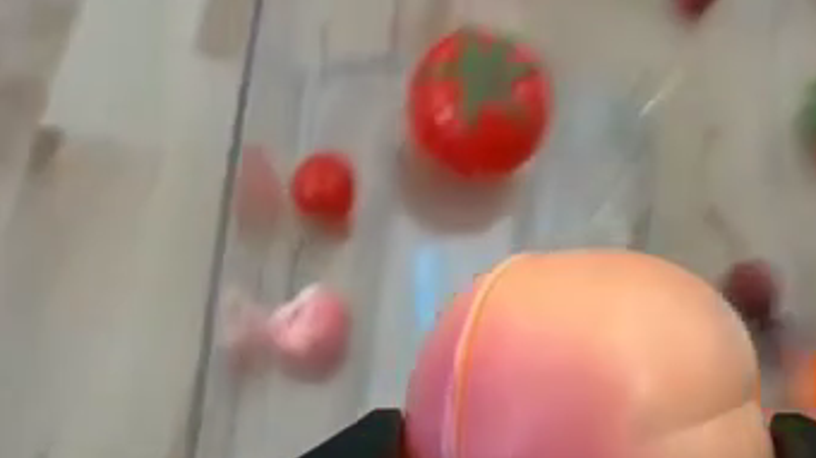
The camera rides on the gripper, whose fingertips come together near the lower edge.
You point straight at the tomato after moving 0.02 m to the left and 0.03 m up.
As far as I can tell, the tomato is 0.28 m from the camera.
